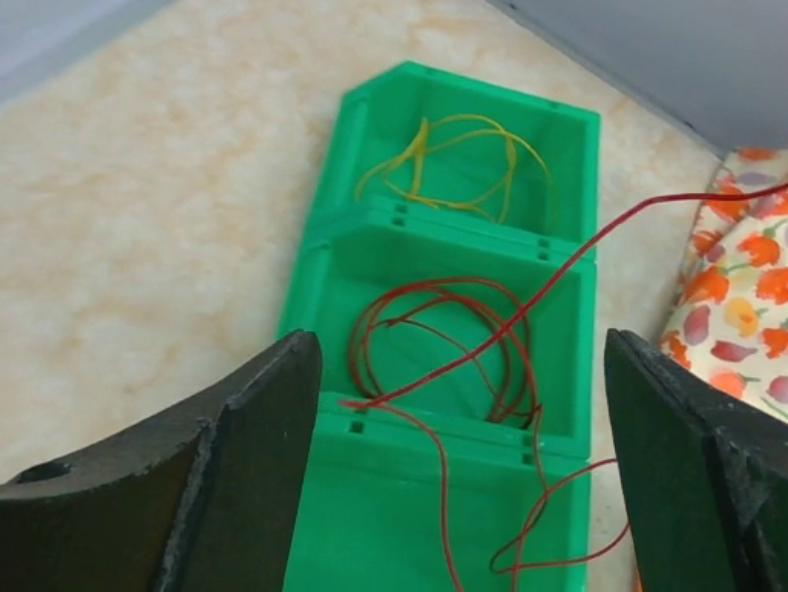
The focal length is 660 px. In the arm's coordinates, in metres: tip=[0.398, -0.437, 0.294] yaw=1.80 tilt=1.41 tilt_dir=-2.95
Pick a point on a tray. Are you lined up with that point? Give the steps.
Tray: at (414, 537)
Going straight down, the gripper lands at: (361, 531)
Gap right in the image ≈ 0.031 m
Gap up in the image ≈ -0.002 m
Image right, in the arm's axes = (cos(yaw), sin(yaw)) = (cos(1.80), sin(1.80)) = (-0.227, 0.974)
Image up, in the arm's axes = (-sin(yaw), cos(yaw)) = (-0.974, -0.227)
Move = gap right · image right + gap up · image up = 0.031 · (-0.227, 0.974) + (-0.002) · (-0.974, -0.227) = (-0.005, 0.031) m
Goal = tip + move = (0.398, -0.437) + (-0.005, 0.031) = (0.393, -0.406) m
Length of the move = √((-0.005)² + 0.031²) = 0.031 m
Lined up (within 0.02 m)? 0.031 ≥ 0.02, so no
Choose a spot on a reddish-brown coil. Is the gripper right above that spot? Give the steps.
Reddish-brown coil: at (522, 353)
Going straight down, the gripper lands at: (361, 531)
Gap right in the image ≈ 0.092 m
Gap up in the image ≈ 0.106 m
Image right, in the arm's axes = (cos(yaw), sin(yaw)) = (cos(1.80), sin(1.80)) = (-0.227, 0.974)
Image up, in the arm's axes = (-sin(yaw), cos(yaw)) = (-0.974, -0.227)
Move = gap right · image right + gap up · image up = 0.092 · (-0.227, 0.974) + 0.106 · (-0.974, -0.227) = (-0.124, 0.066) m
Goal = tip + move = (0.398, -0.437) + (-0.124, 0.066) = (0.274, -0.371) m
Length of the move = √((-0.124)² + 0.066²) = 0.140 m
Lined up (within 0.02 m)? 0.140 ≥ 0.02, so no
